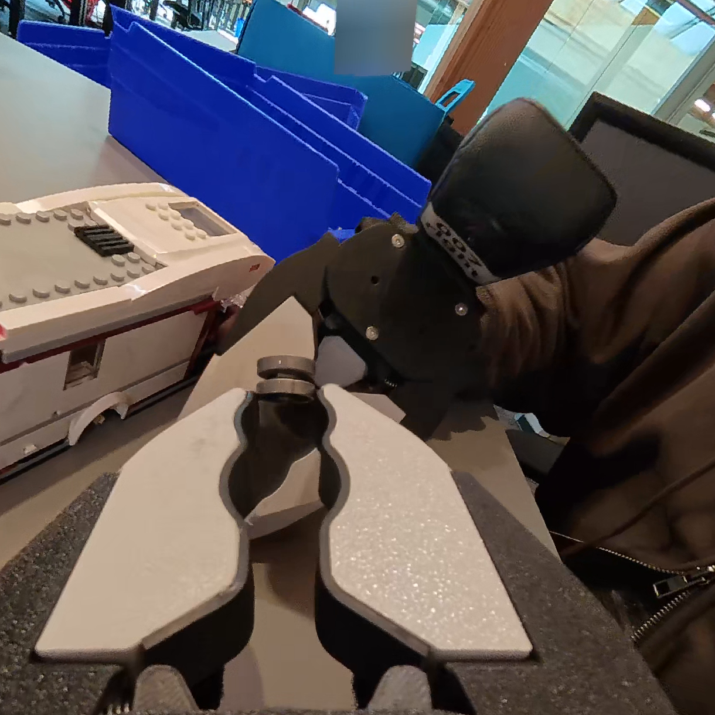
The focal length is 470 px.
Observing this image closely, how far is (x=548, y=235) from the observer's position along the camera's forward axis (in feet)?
0.472

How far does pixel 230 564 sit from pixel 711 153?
34.59 inches

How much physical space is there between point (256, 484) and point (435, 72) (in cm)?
189.0

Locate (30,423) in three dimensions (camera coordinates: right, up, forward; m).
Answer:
(-0.119, -0.025, 0.152)

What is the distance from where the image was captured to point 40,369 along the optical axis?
0.465 feet

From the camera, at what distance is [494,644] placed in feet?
0.203

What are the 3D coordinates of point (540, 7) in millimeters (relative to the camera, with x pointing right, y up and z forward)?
(484, 965, 1638)

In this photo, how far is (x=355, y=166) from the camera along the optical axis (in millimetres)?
592

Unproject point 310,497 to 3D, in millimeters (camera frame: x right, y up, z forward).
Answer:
(-21, -60, 187)

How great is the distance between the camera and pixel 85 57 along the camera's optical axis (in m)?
0.799

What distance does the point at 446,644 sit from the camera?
2.39 inches

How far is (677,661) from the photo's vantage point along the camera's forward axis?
0.882ft

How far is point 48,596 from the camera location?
5.8 centimetres

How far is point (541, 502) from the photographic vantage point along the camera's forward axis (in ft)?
1.442
